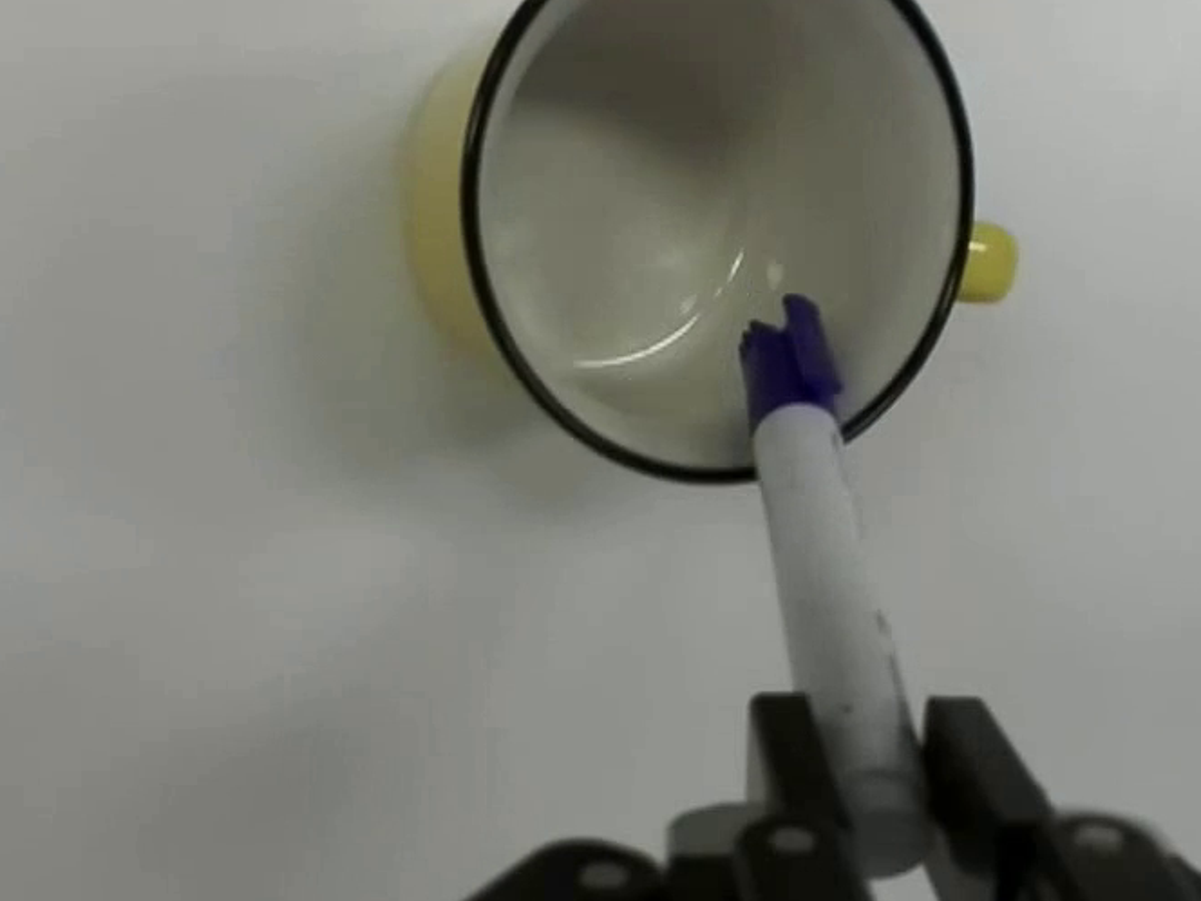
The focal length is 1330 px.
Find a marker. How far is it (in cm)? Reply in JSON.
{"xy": [829, 574], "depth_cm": 18.7}
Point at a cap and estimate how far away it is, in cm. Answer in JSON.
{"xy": [787, 364], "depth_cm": 23.0}
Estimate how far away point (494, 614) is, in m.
0.32
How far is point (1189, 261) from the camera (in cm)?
35.9
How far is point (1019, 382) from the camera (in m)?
0.35
